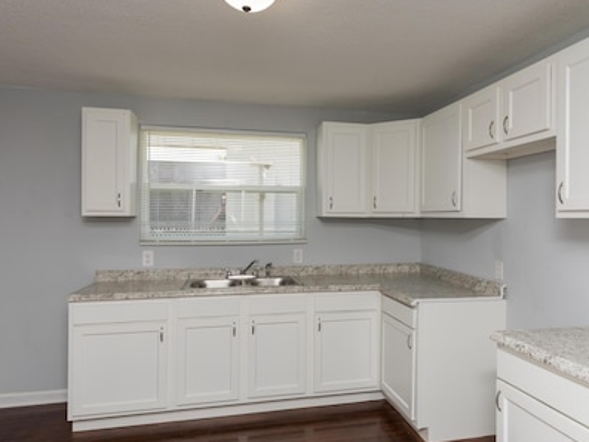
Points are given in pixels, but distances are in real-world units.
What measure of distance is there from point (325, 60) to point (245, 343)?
6.31ft

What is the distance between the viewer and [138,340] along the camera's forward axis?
116 inches

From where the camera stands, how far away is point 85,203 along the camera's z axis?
3211mm

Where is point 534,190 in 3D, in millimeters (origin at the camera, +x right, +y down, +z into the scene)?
(1390, -176, 2424)

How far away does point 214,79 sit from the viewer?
304 cm

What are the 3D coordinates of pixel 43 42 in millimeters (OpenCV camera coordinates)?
(-1322, -955, 2496)

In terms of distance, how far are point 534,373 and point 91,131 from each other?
304cm

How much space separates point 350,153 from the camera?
355 centimetres

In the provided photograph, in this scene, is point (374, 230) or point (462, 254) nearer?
point (462, 254)

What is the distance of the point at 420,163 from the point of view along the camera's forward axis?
3196 mm

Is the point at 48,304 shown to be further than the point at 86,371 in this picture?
Yes

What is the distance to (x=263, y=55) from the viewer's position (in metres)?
2.56

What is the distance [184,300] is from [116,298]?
410 millimetres

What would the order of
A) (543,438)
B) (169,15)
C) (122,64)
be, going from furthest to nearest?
(122,64), (169,15), (543,438)

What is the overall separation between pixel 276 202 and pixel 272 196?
0.20ft

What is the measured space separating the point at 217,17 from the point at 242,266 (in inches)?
80.8

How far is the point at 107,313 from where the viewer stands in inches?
115

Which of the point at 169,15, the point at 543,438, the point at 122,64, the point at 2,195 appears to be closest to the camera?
the point at 543,438

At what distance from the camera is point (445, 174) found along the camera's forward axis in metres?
2.85

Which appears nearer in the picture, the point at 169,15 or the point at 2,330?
the point at 169,15

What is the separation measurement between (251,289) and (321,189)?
1.06 m

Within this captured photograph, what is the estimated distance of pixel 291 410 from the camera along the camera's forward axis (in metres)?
3.17

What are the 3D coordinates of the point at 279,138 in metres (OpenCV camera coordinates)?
(-0.11, -0.70, 3.76)
